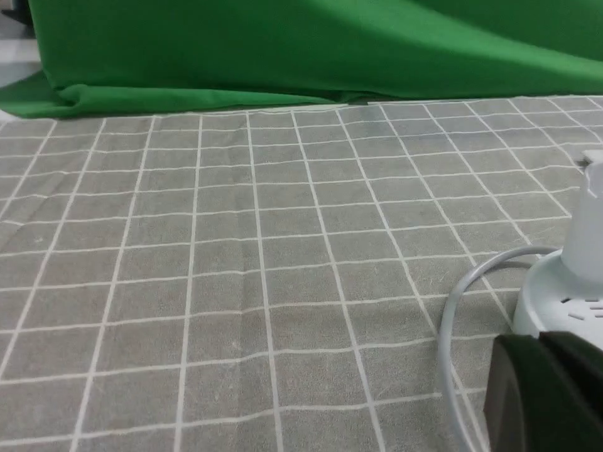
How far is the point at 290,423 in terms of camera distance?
276 mm

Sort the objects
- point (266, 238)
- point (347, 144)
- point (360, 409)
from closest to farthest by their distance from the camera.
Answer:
point (360, 409)
point (266, 238)
point (347, 144)

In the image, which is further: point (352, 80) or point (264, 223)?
point (352, 80)

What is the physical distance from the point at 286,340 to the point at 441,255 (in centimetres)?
12.8

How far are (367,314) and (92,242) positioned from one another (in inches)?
7.96

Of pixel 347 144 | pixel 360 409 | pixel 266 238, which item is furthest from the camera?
pixel 347 144

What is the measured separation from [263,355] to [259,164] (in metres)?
0.219

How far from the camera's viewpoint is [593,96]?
1.958 feet

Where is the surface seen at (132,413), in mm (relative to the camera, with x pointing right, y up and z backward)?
(-84, -93, -285)

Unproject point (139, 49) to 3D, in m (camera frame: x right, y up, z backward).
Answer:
(-0.157, 0.171, -0.562)

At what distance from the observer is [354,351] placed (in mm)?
312

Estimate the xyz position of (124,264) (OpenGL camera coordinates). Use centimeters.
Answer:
(-11.8, -2.6, -38.3)

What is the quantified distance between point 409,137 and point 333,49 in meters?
0.122

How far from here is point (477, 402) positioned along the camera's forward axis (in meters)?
0.280

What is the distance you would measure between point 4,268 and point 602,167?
36.9cm

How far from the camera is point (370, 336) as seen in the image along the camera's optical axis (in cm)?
32.1

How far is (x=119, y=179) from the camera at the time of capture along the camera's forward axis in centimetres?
47.5

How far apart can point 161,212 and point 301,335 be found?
0.557 feet

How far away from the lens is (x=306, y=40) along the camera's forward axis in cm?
55.9

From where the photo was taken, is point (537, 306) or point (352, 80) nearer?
point (537, 306)

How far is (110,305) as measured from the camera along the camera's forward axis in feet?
1.147

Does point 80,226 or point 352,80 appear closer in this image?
point 80,226

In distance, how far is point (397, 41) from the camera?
1.865 ft
